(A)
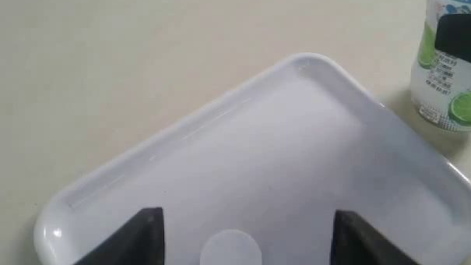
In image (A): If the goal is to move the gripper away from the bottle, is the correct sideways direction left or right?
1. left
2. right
1
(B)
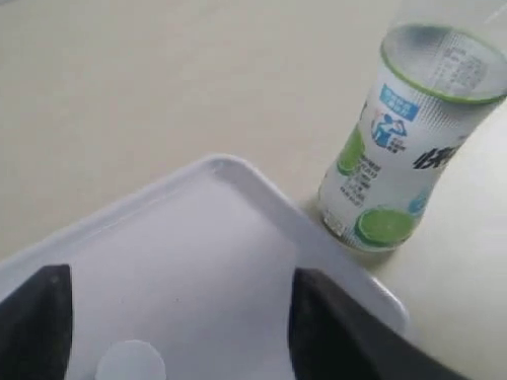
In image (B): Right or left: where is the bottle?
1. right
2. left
1
